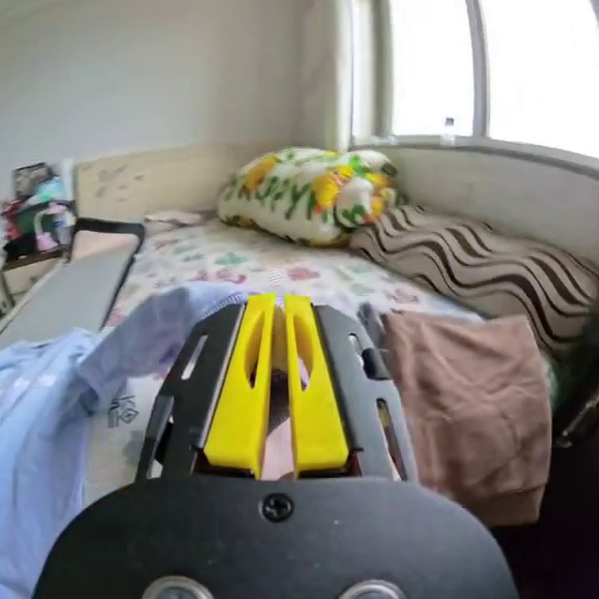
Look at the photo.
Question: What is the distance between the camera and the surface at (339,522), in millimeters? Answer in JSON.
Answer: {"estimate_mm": 42}

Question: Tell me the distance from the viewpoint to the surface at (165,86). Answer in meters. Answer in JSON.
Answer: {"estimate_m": 1.635}

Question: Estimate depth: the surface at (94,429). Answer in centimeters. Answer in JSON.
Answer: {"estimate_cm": 37.1}

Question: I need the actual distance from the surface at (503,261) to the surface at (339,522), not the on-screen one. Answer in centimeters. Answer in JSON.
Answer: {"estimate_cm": 94.6}

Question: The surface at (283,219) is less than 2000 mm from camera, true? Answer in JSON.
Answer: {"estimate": true}

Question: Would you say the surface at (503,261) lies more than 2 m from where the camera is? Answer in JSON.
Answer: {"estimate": false}

